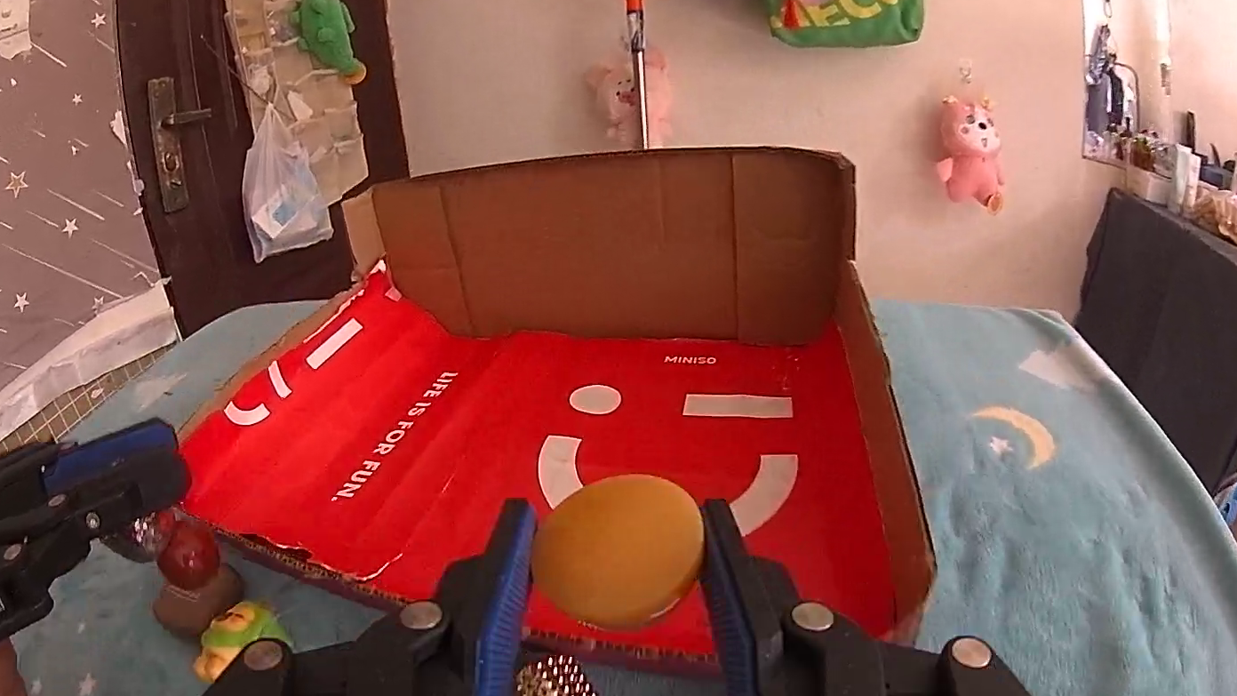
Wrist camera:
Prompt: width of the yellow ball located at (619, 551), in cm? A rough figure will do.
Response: 4 centimeters.

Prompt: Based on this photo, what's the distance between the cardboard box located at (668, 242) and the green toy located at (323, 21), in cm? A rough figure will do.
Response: 104 centimeters.

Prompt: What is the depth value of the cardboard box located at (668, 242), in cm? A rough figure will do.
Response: 35 centimeters.

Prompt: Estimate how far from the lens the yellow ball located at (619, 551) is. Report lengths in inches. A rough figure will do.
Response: 4 inches.

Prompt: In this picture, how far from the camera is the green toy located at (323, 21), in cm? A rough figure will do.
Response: 85 centimeters.

